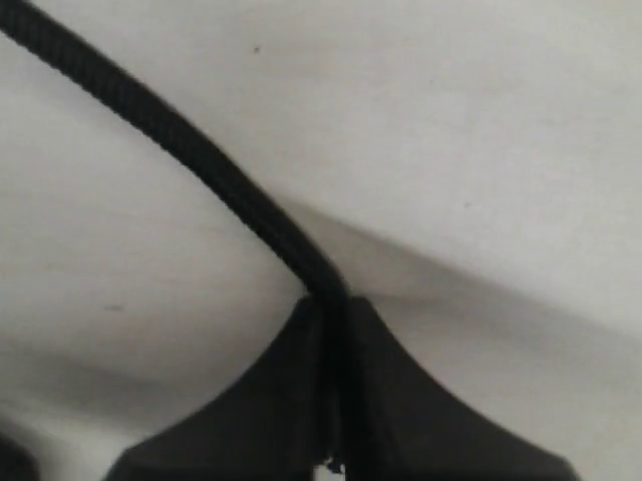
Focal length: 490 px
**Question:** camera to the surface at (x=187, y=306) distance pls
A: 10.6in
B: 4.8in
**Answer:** B

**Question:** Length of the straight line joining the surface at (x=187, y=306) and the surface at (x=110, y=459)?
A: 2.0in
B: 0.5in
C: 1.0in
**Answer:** A

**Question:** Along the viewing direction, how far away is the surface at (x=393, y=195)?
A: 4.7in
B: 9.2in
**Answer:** A

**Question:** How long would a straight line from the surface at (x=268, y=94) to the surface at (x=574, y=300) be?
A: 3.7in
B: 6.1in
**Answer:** A

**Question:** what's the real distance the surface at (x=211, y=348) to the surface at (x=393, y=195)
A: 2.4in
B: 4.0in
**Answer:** A

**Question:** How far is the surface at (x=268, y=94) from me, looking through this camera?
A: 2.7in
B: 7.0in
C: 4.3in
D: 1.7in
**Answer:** C

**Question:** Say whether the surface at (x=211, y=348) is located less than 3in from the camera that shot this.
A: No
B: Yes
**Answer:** A

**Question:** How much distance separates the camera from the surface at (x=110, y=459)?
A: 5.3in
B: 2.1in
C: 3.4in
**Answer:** A

